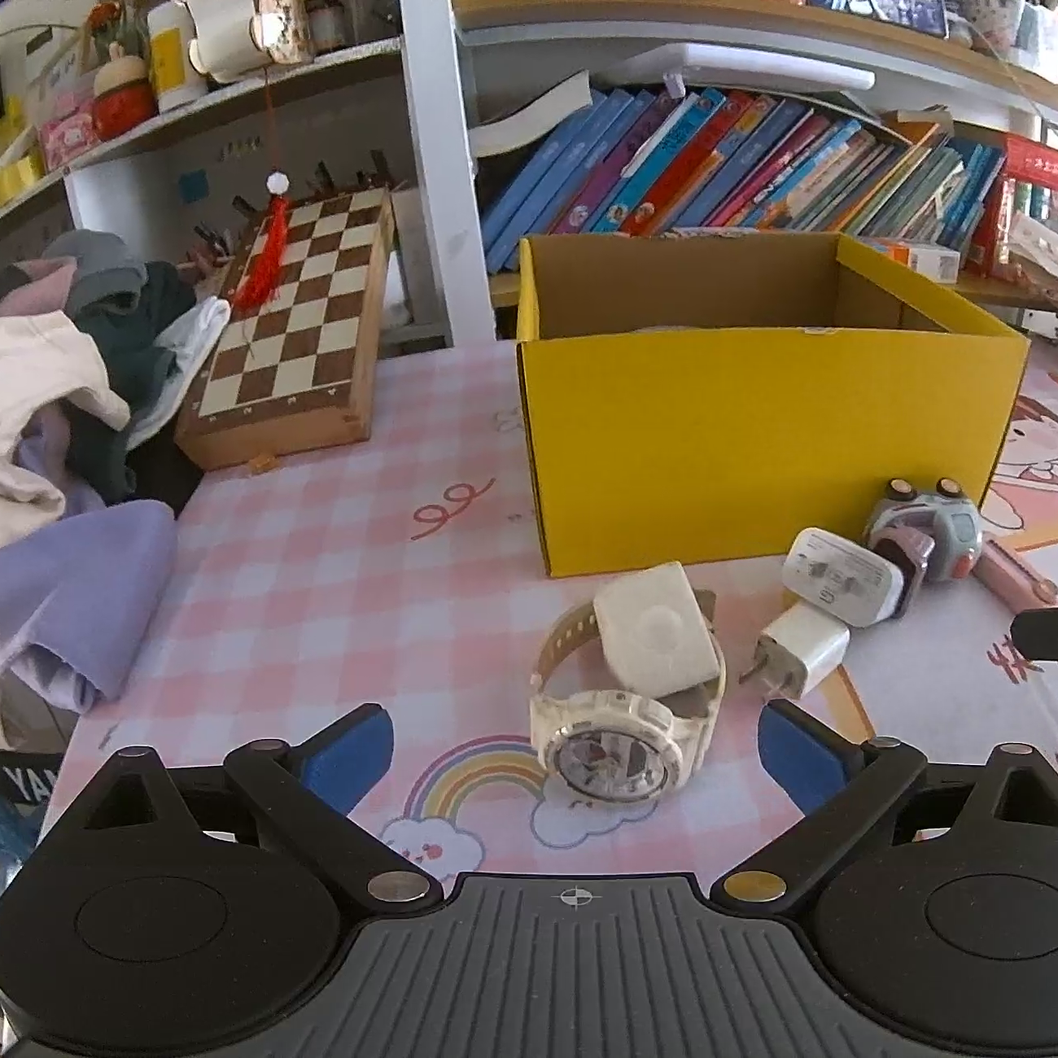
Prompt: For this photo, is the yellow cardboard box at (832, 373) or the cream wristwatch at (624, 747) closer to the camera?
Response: The cream wristwatch is the nearer one.

